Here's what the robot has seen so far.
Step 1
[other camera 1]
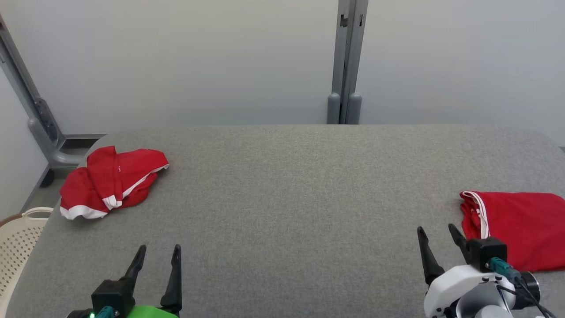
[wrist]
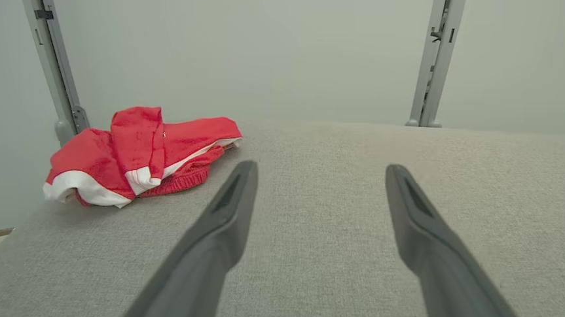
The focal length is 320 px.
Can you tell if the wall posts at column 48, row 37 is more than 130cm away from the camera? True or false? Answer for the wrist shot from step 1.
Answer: false
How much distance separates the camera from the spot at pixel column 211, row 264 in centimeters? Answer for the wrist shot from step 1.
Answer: 7cm
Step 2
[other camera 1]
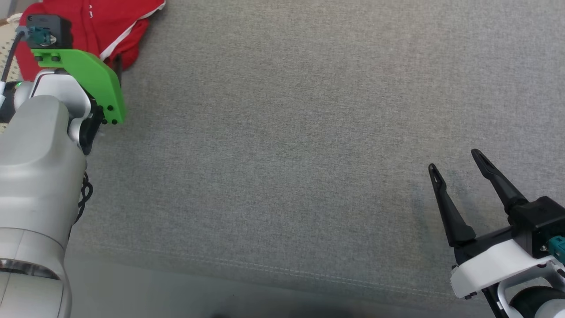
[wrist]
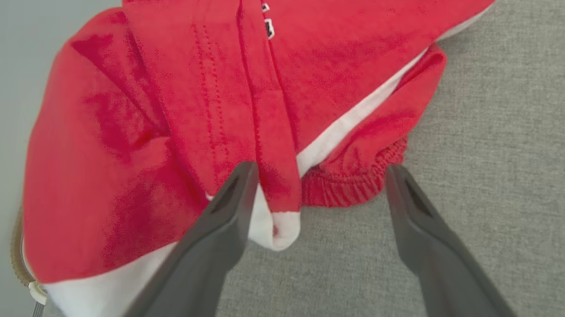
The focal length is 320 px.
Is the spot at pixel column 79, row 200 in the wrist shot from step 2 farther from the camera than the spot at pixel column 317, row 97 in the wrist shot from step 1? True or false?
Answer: false
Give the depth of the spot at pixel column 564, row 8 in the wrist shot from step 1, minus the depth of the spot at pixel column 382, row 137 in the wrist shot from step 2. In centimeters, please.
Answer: 62cm
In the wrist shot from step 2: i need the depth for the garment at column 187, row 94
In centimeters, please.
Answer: 13cm
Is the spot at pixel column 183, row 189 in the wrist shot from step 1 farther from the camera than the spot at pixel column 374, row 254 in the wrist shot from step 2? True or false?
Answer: true
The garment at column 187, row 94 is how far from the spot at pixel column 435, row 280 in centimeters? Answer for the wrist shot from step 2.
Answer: 11cm
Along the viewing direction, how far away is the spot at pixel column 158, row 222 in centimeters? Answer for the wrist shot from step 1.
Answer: 33cm
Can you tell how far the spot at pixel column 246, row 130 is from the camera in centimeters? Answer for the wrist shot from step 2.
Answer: 12cm
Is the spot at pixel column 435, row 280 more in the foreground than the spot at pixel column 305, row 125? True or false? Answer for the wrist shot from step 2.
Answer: true
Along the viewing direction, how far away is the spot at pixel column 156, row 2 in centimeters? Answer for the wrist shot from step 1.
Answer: 84cm
